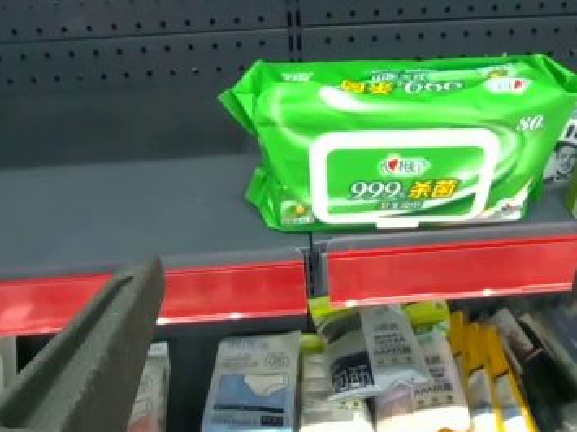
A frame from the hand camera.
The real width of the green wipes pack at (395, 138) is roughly 0.095 m.
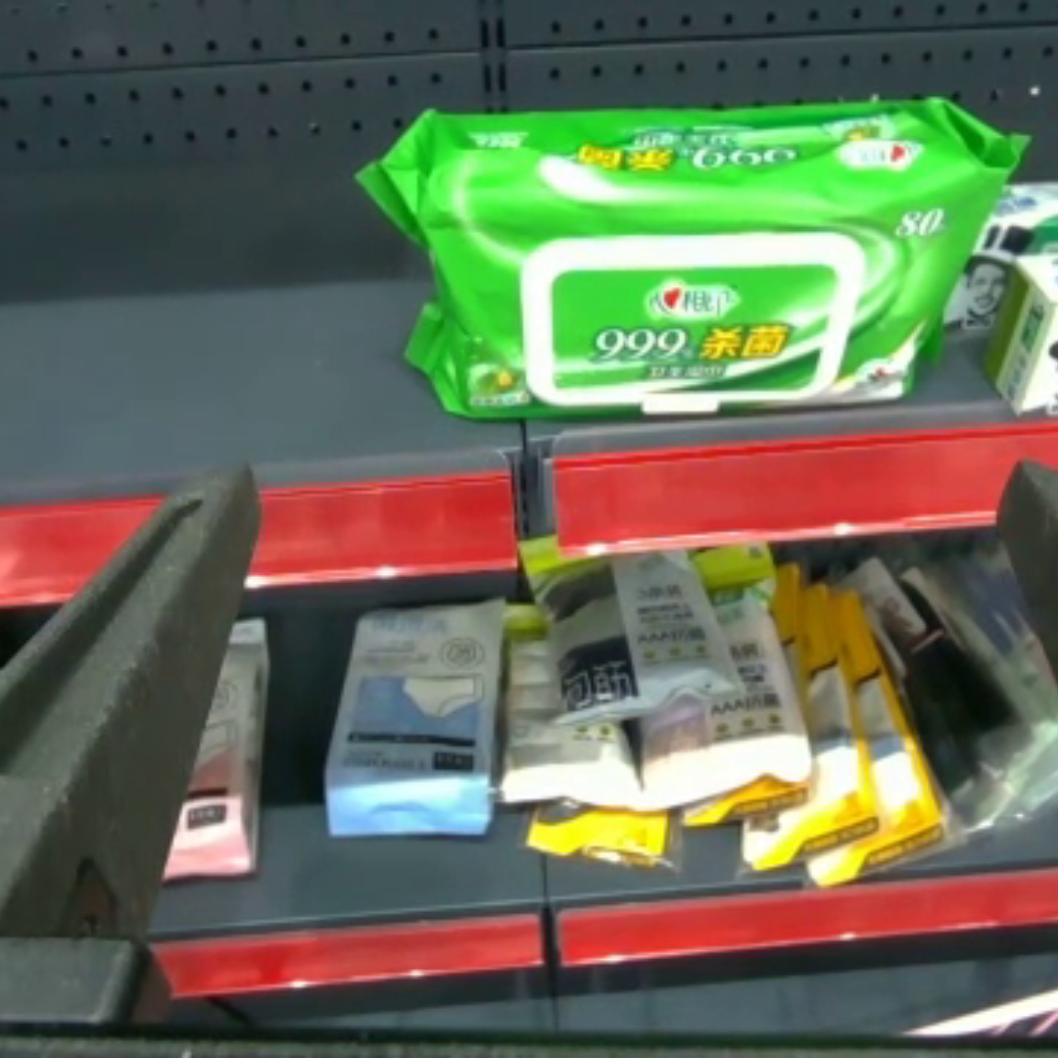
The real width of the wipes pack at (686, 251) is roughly 0.094 m.
